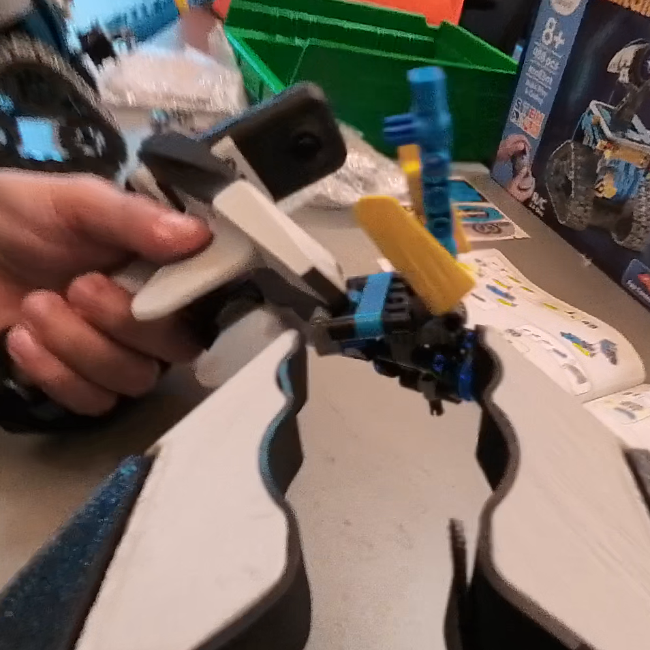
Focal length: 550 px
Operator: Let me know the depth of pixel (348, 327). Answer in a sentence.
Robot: Relative to the camera, pixel (348, 327) sits at a depth of 16 cm.
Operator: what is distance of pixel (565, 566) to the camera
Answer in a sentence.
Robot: Pixel (565, 566) lies at roughly 7 cm from the camera.
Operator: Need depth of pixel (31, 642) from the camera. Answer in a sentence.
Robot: Pixel (31, 642) lies at roughly 7 cm from the camera.
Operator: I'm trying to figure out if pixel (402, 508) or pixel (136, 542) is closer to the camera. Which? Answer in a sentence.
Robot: Comparing how far pixel (402, 508) and pixel (136, 542) are from the camera, the nearer is pixel (136, 542).
